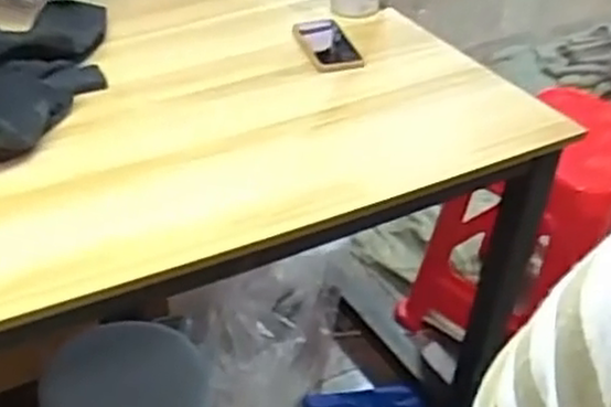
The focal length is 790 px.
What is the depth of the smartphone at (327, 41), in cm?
132.3
